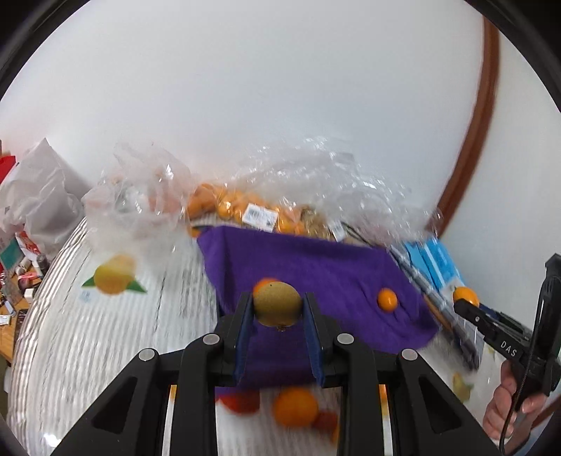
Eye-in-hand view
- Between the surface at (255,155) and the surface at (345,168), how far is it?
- 209 millimeters
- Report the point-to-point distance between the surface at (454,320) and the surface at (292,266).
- 327 millimeters
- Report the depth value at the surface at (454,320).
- 278 millimeters
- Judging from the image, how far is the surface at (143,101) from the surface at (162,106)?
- 43 millimeters
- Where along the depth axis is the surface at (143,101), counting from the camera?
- 290 millimeters
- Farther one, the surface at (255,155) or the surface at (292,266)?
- The surface at (255,155)
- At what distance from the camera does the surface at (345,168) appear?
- 459 millimeters
